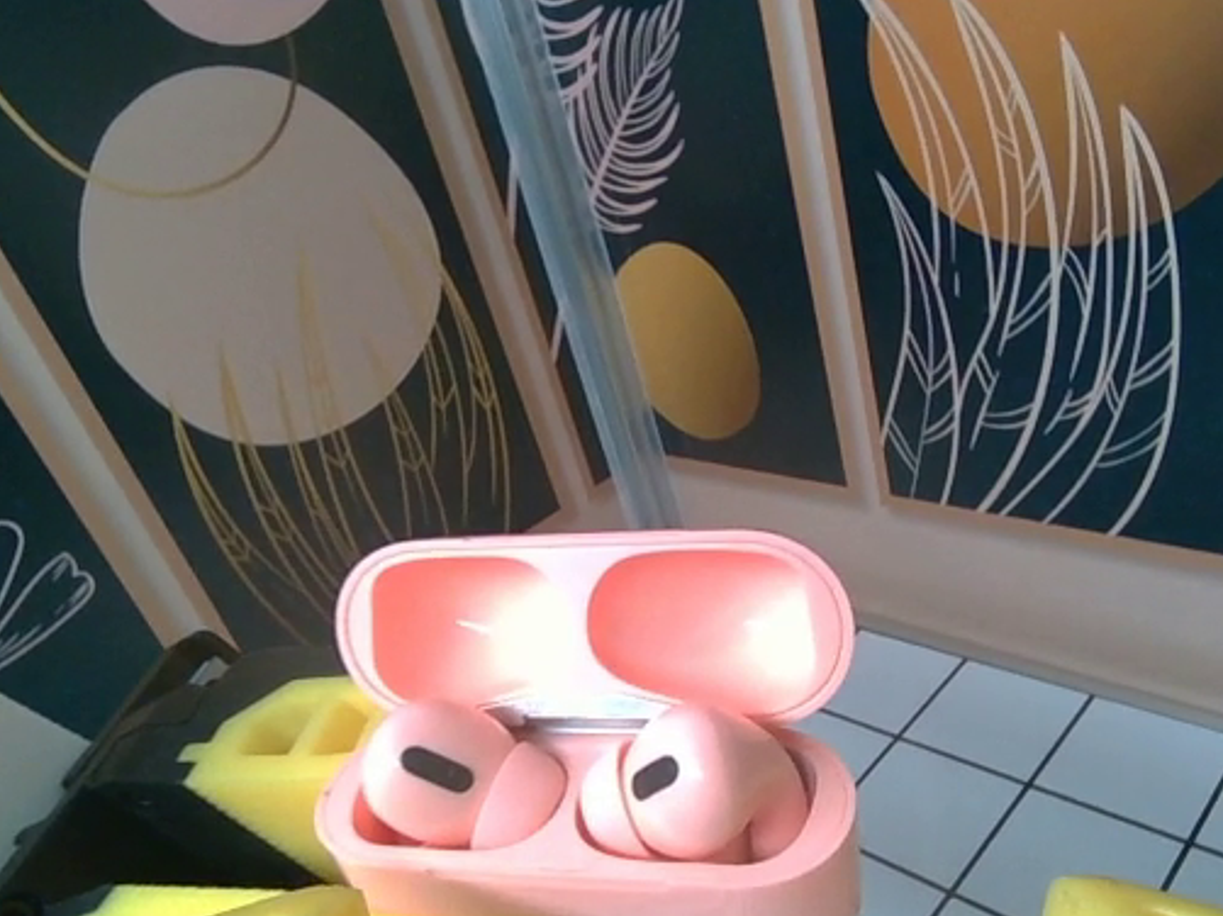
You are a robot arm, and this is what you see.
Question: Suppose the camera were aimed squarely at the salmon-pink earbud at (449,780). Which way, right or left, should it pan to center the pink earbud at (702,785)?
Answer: right

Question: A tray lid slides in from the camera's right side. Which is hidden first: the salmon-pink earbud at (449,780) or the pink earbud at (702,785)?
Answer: the pink earbud

